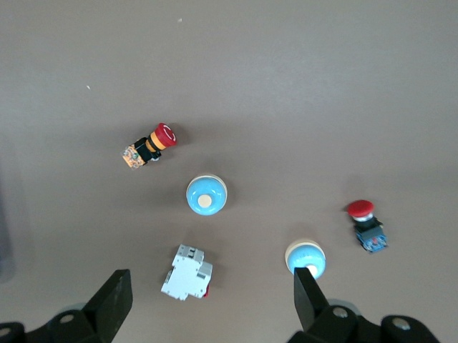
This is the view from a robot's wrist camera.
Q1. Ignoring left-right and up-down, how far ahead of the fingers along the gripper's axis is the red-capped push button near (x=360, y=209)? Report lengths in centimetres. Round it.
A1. Ignoring sideways offset, the red-capped push button near (x=360, y=209) is ahead of the fingertips along the tool axis by 25cm.

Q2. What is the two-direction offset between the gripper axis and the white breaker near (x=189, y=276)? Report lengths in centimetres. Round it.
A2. The alignment correction needed for the white breaker near (x=189, y=276) in the end effector's frame is 5cm left and 14cm down.

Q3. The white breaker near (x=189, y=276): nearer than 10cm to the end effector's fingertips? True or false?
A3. false

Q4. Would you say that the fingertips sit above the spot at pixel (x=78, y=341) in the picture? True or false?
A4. True.

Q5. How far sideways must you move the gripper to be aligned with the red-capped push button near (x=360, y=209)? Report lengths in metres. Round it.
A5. The side-to-side move that centers the gripper on the red-capped push button near (x=360, y=209) is 0.21m right.

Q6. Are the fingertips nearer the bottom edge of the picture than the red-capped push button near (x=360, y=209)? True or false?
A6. True.

